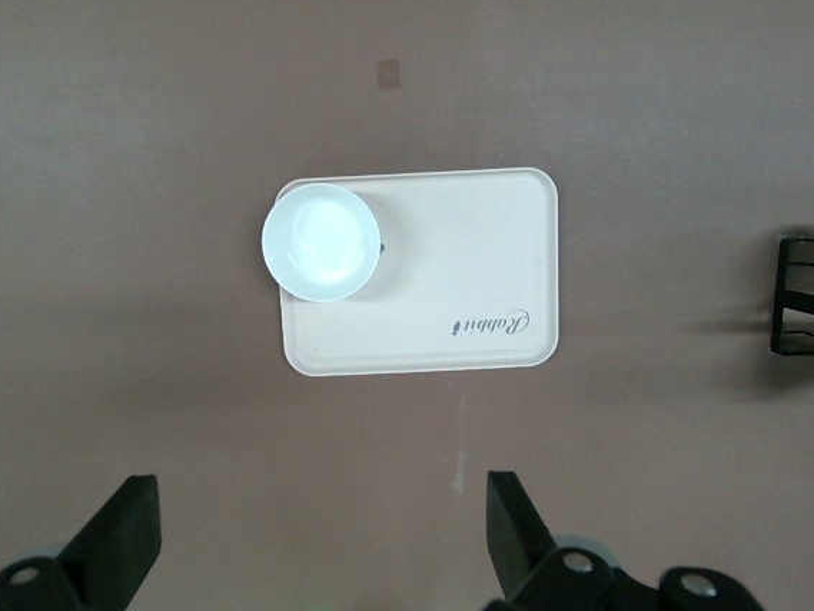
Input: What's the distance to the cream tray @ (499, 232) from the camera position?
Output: 60.8cm.
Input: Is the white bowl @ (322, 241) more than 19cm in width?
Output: No.
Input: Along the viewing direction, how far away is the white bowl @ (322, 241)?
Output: 59.4cm.
